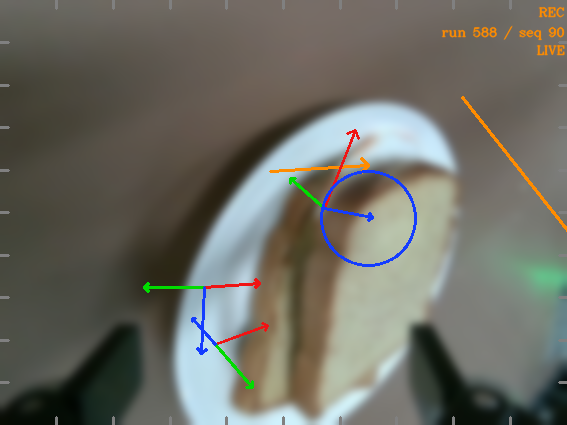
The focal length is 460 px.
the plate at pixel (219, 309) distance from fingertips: 7.9 cm
